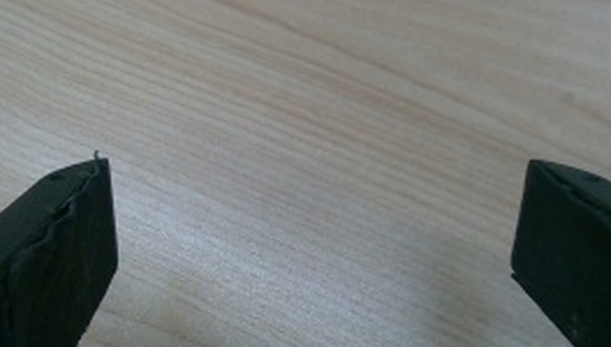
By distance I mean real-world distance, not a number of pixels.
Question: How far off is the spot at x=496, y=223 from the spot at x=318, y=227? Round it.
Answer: 2 inches

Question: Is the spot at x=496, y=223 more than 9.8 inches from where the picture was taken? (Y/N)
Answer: N

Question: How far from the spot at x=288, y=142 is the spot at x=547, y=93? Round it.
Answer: 3 inches

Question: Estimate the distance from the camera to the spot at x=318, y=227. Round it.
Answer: 5 inches

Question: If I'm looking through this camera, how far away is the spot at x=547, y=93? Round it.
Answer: 6 inches

